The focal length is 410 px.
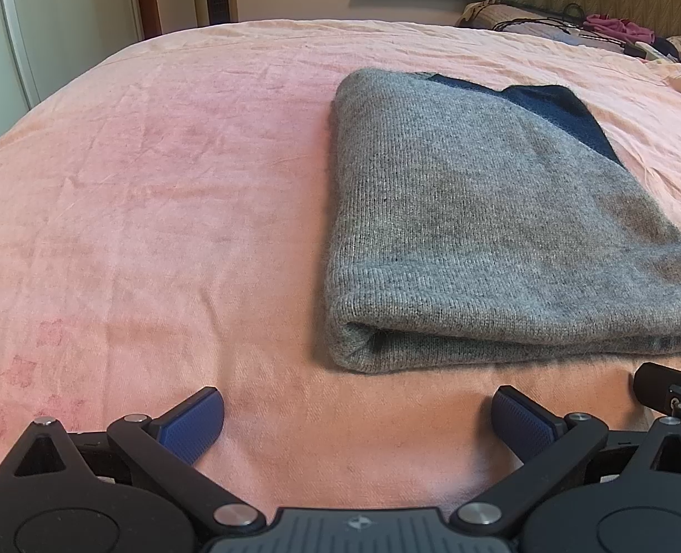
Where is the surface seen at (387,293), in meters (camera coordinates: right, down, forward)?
(0.016, 0.006, 0.140)

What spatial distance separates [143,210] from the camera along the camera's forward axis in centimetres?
22.8

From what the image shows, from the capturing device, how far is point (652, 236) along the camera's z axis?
0.175 m

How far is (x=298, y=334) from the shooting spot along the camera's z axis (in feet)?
0.540

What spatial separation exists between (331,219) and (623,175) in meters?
0.174

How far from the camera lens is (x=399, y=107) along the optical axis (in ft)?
0.700

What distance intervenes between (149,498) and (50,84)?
3.525 feet

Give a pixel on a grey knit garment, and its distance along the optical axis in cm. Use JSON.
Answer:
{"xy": [480, 224], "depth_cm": 17.3}

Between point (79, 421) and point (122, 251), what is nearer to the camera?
point (79, 421)

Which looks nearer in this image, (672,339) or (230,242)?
(672,339)

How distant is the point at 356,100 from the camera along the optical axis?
244 millimetres

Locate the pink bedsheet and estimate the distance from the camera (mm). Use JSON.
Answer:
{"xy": [142, 202], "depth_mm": 235}

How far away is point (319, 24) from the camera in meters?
0.595

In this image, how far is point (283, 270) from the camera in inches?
7.49

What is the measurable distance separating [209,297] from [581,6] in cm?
169.0

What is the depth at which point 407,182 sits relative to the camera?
7.04 inches

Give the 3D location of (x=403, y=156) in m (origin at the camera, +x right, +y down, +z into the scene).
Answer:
(0.029, -0.055, 0.185)

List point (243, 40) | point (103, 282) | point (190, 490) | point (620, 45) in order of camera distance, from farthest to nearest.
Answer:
1. point (620, 45)
2. point (243, 40)
3. point (103, 282)
4. point (190, 490)

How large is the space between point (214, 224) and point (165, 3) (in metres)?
1.475
